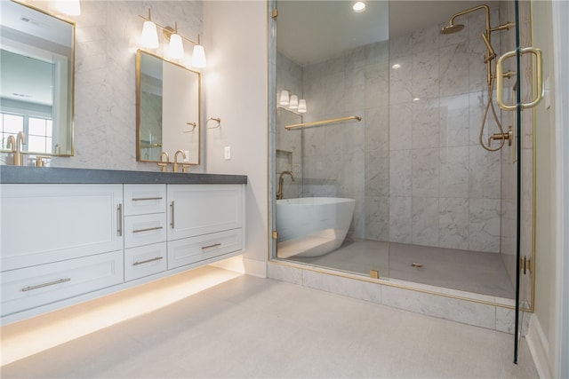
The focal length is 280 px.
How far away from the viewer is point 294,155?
243 cm

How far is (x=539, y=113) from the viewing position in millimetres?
1359

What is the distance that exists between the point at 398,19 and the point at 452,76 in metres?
0.89

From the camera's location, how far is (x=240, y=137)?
2586 mm

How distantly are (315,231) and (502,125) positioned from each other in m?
2.18

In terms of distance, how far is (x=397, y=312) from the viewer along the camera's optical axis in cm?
177

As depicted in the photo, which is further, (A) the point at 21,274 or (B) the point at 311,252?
(B) the point at 311,252

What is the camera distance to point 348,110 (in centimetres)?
224

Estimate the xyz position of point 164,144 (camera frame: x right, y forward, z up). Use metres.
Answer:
(-1.05, 2.47, 0.39)

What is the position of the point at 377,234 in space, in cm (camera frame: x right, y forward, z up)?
(73, 224, -36)

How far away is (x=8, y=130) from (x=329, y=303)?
2.24 m

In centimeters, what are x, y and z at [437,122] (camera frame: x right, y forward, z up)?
(175, 325, 76)

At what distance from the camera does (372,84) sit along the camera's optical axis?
2.21 metres

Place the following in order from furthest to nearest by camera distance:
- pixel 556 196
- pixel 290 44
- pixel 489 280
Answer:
1. pixel 290 44
2. pixel 489 280
3. pixel 556 196

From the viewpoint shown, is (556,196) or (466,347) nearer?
(556,196)

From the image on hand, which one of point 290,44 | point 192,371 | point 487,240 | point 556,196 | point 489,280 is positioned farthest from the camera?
point 487,240

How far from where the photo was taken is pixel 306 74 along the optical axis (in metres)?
2.38

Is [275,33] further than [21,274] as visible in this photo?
Yes

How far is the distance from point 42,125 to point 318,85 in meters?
1.93

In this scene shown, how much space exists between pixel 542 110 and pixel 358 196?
1.20 metres

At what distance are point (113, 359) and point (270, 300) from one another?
0.96 meters

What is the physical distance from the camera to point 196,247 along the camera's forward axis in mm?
2045

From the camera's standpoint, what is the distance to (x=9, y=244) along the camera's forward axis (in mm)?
1188
